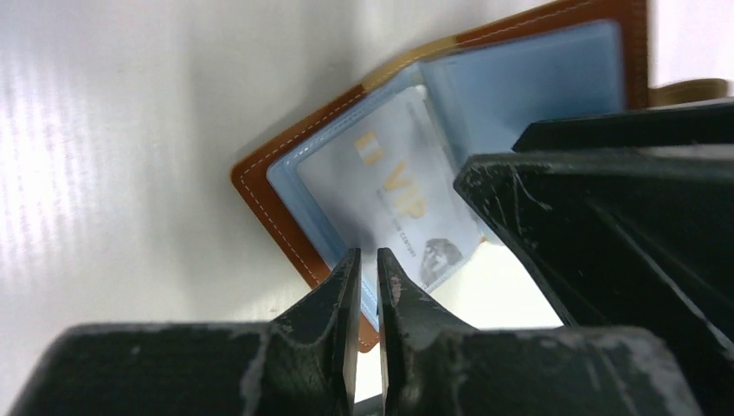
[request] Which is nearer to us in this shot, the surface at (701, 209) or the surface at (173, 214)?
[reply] surface at (701, 209)
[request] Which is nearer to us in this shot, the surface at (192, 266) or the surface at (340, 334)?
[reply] surface at (340, 334)
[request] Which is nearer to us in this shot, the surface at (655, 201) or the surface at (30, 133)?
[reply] surface at (655, 201)
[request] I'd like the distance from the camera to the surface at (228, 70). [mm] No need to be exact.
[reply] 120
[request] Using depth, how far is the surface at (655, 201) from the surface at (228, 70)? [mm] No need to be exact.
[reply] 121
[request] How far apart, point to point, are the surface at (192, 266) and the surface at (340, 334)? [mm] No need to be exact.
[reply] 79
